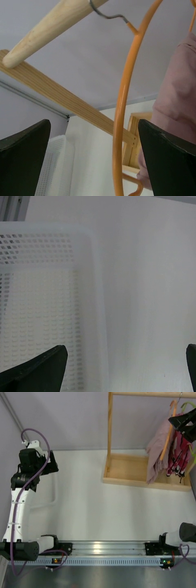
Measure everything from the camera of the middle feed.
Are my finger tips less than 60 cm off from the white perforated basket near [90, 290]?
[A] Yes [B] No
A
